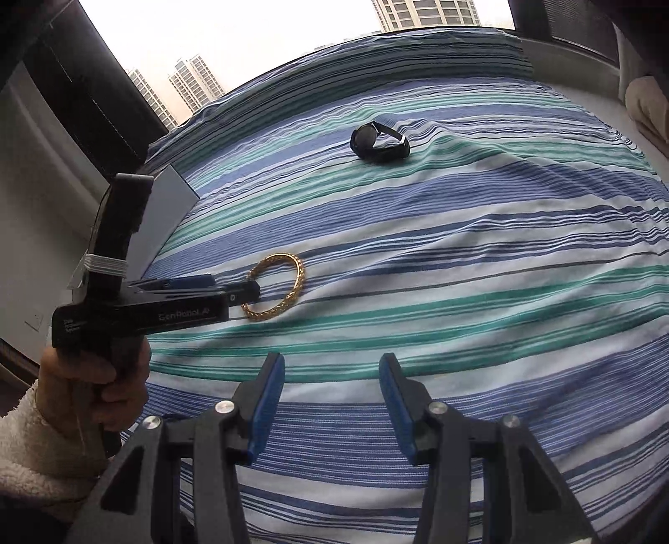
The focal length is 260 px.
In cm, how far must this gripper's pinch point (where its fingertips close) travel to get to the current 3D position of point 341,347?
4.0

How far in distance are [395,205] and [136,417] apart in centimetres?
28.7

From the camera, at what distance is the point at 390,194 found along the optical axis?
0.23 m

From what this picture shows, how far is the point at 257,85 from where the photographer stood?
0.48 metres

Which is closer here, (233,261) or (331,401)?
(331,401)

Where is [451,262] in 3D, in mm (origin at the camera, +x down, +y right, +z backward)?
(-19, 87, -171)

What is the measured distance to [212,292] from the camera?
0.16 meters

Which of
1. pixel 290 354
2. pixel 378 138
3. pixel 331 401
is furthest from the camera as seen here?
pixel 378 138

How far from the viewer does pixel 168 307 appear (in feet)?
0.42

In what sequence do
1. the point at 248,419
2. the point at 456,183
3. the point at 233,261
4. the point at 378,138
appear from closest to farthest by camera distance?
the point at 248,419 → the point at 456,183 → the point at 233,261 → the point at 378,138

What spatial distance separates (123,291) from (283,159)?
1.100 feet

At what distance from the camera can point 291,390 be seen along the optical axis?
0.16m

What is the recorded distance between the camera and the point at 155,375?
0.22 m

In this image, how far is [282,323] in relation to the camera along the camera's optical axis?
0.20 m

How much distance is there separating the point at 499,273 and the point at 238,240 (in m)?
0.27

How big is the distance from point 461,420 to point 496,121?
1.244ft

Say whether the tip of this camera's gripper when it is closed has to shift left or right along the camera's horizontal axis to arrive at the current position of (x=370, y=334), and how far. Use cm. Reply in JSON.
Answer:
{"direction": "right", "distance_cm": 2.5}

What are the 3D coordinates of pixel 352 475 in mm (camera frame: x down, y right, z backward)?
(108, 12, -119)

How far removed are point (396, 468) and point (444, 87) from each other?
58.5 centimetres

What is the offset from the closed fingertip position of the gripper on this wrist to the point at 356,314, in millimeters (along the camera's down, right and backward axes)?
(-18, 16, -49)

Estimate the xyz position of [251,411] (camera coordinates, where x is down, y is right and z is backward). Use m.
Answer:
(0.042, -0.027, -0.078)

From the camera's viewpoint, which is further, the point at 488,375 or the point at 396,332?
the point at 396,332

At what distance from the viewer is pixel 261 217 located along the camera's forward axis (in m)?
0.30

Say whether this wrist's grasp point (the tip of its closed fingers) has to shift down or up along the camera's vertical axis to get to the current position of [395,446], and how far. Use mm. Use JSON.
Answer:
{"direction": "down", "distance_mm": 52}

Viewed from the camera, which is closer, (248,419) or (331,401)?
(248,419)

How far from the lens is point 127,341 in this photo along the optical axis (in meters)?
0.12

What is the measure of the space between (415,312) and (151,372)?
279mm
